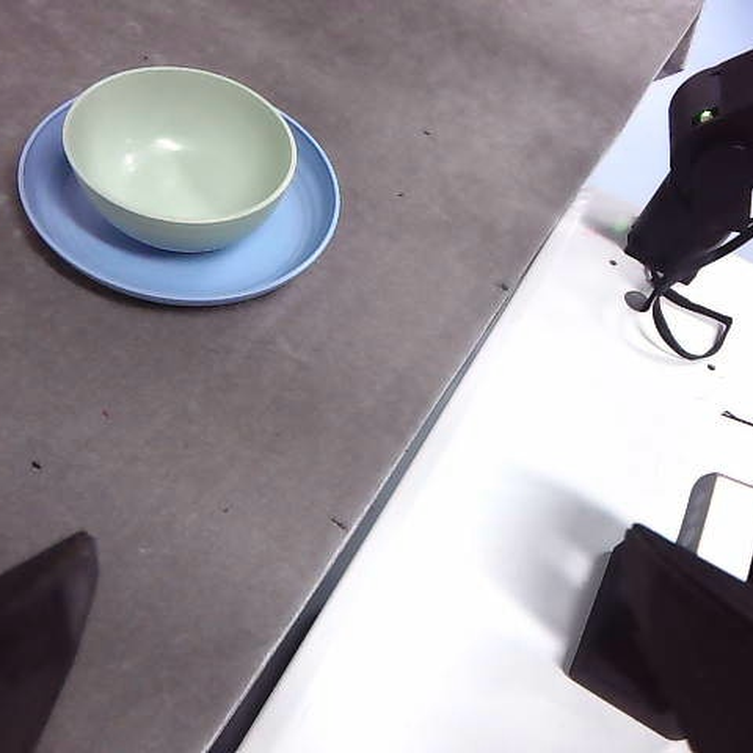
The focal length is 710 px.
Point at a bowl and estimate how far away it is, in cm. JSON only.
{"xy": [179, 152], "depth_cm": 48.7}
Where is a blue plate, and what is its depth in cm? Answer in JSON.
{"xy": [245, 270], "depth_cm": 45.8}
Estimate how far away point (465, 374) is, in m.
0.461
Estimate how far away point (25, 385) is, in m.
0.387
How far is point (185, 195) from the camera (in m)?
0.480
